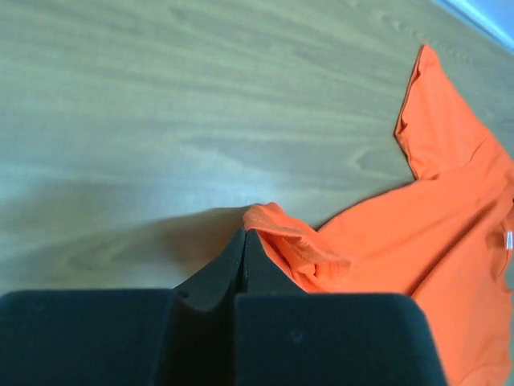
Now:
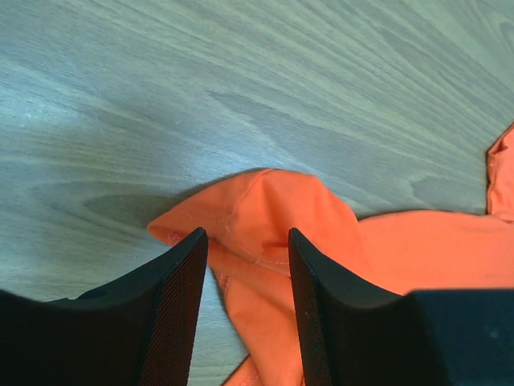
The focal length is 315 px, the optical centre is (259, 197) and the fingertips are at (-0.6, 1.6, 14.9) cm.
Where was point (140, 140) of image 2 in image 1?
[138, 193]
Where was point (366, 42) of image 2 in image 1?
[286, 63]
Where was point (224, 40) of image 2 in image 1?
[179, 97]
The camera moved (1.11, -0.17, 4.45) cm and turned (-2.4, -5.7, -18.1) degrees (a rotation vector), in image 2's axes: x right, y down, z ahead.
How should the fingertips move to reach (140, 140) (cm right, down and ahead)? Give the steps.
Match in image 1: (138, 193)
Lens distortion: small
Corrected for the turn = (138, 193) rotated by (2.4, 5.7, 18.1) degrees = (181, 149)
Parallax in x = 181 − 140 = 41 px
Pixels from centre = 181 − 259 = -78 px
Depth = (focal length × move right − pixels from centre × move ahead) / parallax = (315 × 1.11 − (-78) × 4.45) / 41 = (349.65 − (-347.1)) / 41 = 696.75 / 41 = 17.0 cm
Right of the camera = (x − centre x) × depth / focal length = (140 − 259) × 17.0 / 315 = -6.4 cm
Down from the camera = (y − centre y) × depth / focal length = (140 − 197) × 17.0 / 315 = -3.1 cm
Offset = (right, down, depth) − fingertips = (-6.4, -3.1, 17.0) − (-0.6, 1.6, 14.9) = (-5.8, -4.7, 2.1) cm
Would closing now pinch that exact spot? no
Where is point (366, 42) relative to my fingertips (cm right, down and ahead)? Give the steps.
Match in image 1: (286, 63)
Lens distortion: small
Corrected for the turn = (286, 63) rotated by (2.4, 5.7, 18.1) degrees = (363, 65)
Parallax in y = 65 − 42 = 23 px
Pixels from centre = 65 − 197 = -132 px
Depth = (focal length × move down − pixels from centre × move ahead) / parallax = (315 × (-0.17) − (-132) × 4.45) / 23 = (-53.55 − (-587.4)) / 23 = 533.85 / 23 = 23.2 cm
Right of the camera = (x − centre x) × depth / focal length = (366 − 259) × 23.2 / 315 = 7.9 cm
Down from the camera = (y − centre y) × depth / focal length = (42 − 197) × 23.2 / 315 = -11.4 cm
Offset = (right, down, depth) − fingertips = (7.9, -11.4, 23.2) − (-0.6, 1.6, 14.9) = (8.5, -13.0, 8.3) cm
Would closing now pinch that exact spot? no
